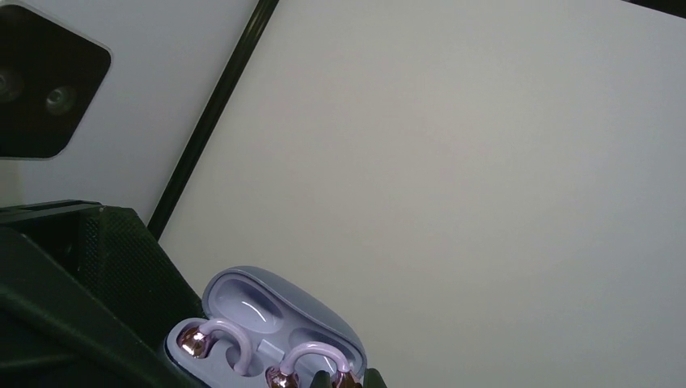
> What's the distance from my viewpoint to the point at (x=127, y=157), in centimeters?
about 75.1 centimeters
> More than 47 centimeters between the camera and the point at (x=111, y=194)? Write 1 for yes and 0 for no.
1
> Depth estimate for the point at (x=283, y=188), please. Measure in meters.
about 0.775 meters
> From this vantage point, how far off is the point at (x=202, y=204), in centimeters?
about 86.2 centimeters
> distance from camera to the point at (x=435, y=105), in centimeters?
about 65.8 centimeters
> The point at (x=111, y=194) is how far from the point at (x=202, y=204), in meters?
about 0.193 meters
